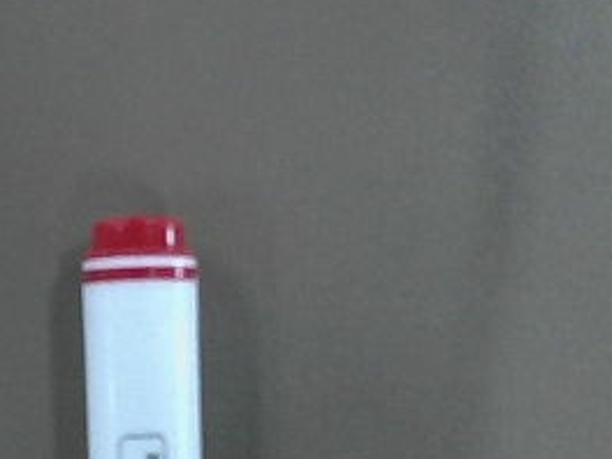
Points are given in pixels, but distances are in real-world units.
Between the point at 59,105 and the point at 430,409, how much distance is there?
7.1 centimetres

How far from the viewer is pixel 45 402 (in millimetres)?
154

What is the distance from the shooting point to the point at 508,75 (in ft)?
0.554

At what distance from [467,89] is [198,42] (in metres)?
0.040

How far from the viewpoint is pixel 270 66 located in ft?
0.539

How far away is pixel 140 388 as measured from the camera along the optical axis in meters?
0.146

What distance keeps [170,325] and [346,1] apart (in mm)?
56

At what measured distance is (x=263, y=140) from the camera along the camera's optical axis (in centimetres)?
16.3

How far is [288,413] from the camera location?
15.9cm

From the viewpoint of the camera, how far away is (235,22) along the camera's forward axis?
0.539 feet

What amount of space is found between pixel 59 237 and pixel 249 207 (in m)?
0.029

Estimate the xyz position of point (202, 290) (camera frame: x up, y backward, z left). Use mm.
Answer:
(-9, -159, 15)

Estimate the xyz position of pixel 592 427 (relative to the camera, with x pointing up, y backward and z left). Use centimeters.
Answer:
(-3.0, -16.5, -4.2)

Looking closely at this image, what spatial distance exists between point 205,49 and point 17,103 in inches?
1.14

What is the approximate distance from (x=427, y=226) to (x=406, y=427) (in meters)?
0.030

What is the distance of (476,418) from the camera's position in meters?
0.163

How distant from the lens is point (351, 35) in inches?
6.54

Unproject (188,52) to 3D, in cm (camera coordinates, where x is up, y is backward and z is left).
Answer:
(2.6, -16.3, 1.8)
